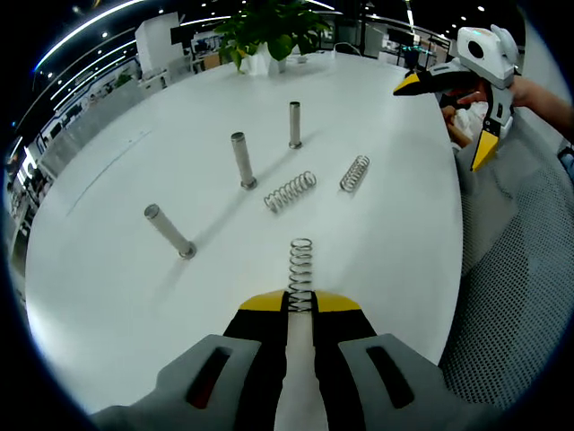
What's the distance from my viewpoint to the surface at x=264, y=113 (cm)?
About 30.7 cm.
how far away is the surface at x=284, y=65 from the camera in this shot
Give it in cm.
About 54.0 cm.
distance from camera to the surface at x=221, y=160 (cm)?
Looks like 22.3 cm.
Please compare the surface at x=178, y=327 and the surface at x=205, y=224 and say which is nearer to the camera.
The surface at x=178, y=327 is nearer.
